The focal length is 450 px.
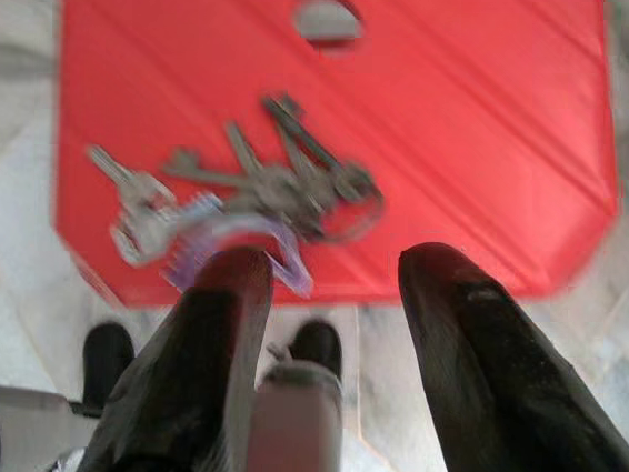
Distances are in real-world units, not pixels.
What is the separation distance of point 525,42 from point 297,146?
117mm

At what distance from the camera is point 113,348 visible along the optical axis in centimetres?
63.0

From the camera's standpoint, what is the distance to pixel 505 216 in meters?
0.20

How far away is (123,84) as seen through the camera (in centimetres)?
21.2

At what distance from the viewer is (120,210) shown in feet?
0.67

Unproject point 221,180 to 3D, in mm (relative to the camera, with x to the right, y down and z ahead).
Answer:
(-42, -25, 201)

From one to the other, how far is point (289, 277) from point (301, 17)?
0.404 ft

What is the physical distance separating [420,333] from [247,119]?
0.486ft

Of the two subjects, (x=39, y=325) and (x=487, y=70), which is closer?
(x=487, y=70)

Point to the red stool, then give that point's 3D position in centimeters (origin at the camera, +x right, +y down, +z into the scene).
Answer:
(498, 133), at (8.4, -4.7, 20.1)

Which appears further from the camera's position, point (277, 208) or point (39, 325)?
point (39, 325)

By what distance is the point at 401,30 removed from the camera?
0.681ft

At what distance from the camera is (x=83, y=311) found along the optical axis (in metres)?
0.66

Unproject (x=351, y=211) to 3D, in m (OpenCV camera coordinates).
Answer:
(0.016, -0.011, 0.198)

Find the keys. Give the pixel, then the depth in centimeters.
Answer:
(242,196), 19.8 centimeters

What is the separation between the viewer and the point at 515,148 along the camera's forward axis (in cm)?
20.0

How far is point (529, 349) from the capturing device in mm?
61

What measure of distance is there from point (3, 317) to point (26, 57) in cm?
40.5
